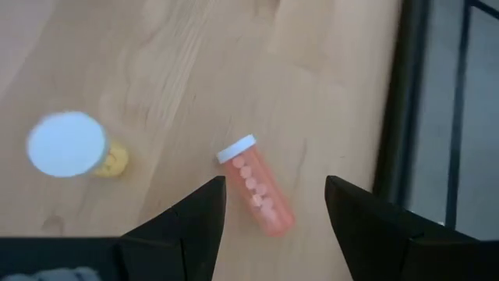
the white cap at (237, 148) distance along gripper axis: 4.7 cm
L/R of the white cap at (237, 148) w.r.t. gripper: Left
